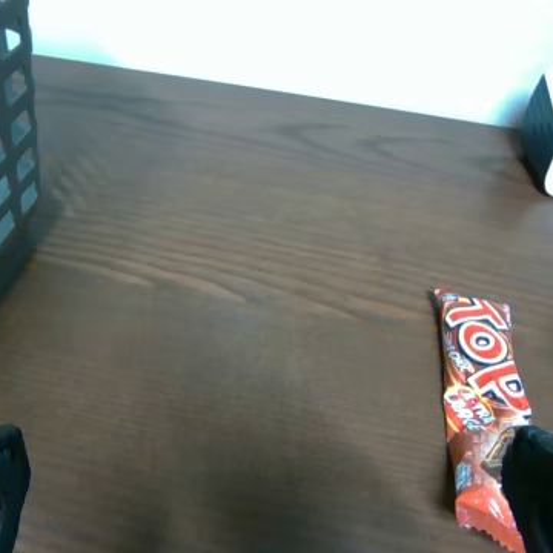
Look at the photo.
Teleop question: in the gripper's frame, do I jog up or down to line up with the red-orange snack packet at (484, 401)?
Down.

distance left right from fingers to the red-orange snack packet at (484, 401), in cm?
Right by 12.1 cm.

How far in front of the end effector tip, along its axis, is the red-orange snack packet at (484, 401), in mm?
About 141 mm.

